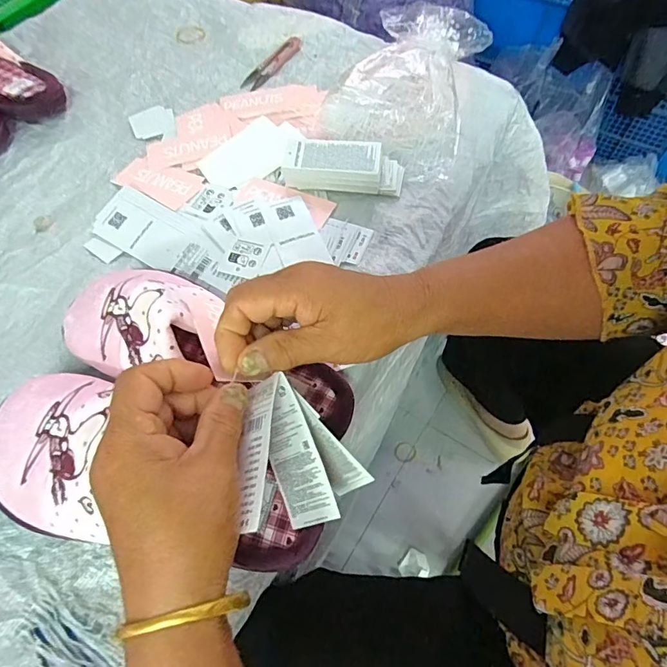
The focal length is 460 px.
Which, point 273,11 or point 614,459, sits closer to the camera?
point 614,459

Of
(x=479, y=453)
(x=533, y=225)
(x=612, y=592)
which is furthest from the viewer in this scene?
(x=479, y=453)

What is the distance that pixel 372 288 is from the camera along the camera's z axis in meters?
0.285

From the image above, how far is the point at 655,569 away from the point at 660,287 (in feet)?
0.574

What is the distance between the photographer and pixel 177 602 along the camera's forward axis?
20.3 cm

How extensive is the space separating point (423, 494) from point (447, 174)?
1.913 feet

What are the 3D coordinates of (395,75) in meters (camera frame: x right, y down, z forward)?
(0.066, -0.274, 0.493)

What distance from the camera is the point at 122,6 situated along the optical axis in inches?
25.03

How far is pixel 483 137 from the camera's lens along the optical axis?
0.529m

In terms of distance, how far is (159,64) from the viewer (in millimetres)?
582

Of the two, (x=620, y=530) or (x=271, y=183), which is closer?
(x=620, y=530)

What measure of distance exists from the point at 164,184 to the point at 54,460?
0.299 metres

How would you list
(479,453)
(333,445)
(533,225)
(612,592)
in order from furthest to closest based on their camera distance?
(479,453) > (533,225) > (333,445) > (612,592)

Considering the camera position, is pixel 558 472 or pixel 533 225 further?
pixel 533 225

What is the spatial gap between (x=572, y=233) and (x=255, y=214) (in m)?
0.276

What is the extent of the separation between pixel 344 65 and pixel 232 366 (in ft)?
1.481

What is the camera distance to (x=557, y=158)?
112.9 centimetres

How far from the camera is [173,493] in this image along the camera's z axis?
21.6cm

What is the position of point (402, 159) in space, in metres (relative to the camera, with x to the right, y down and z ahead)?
(0.073, -0.184, 0.490)

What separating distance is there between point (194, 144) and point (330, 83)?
182 millimetres

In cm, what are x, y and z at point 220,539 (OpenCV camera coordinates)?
(-5.3, 9.8, 21.9)

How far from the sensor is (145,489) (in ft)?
0.701

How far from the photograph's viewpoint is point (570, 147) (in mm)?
1117
